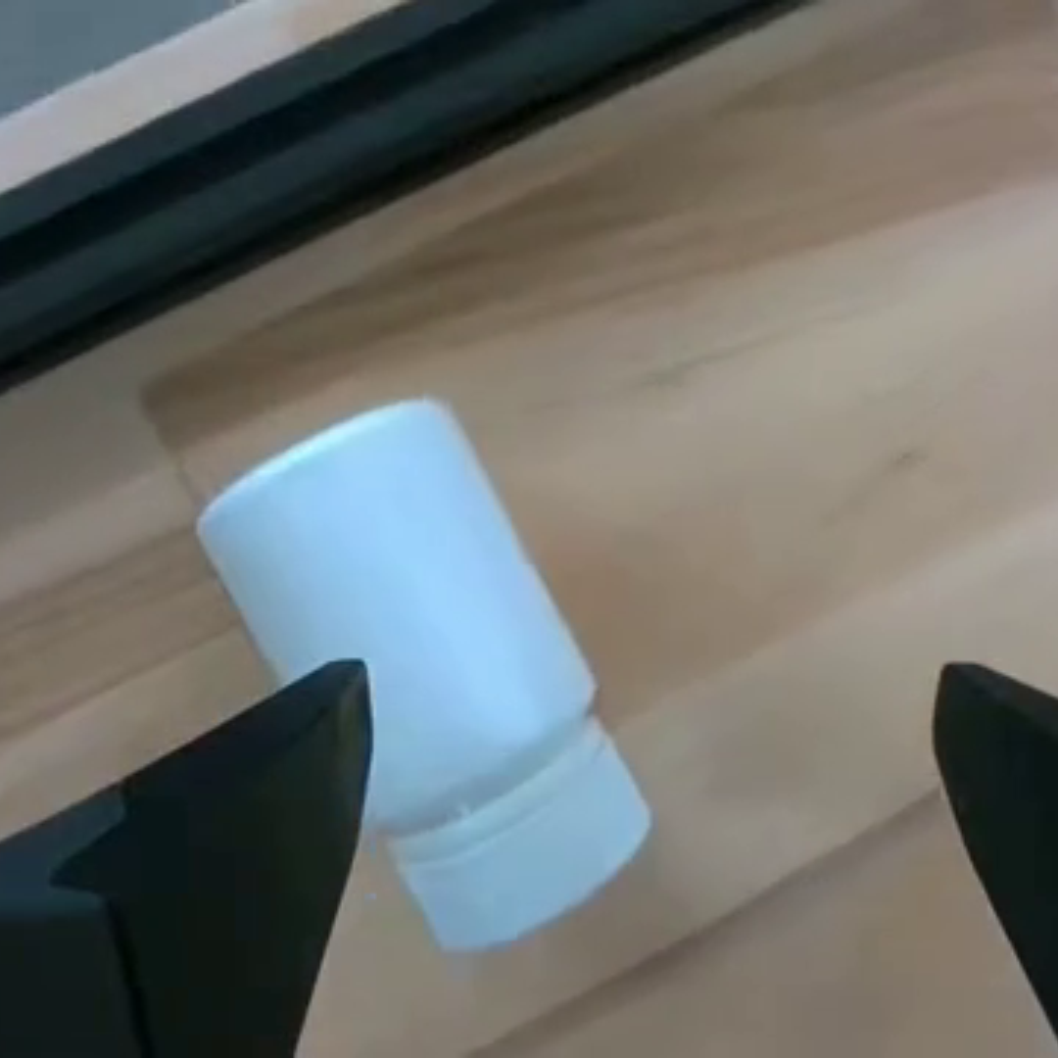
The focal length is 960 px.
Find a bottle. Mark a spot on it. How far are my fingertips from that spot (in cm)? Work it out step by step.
Where the fingertips would meet: at (660, 704), depth ≈ 11.0 cm
Bottle: at (360, 539), depth ≈ 13.5 cm
Forward = object depth − fingertip depth = 13.5 − 11.0 = 2.5 cm
Right of the fingertips ≈ -4.0 cm
Down from the fingertips ≈ -1.9 cm
Distance = √(forward² + right² + down²) = √(2.5² + (-4.0)² + (-1.9)²) = 5.1 cm
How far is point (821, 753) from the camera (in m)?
0.17
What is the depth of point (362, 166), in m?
0.15
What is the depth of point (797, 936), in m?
0.17
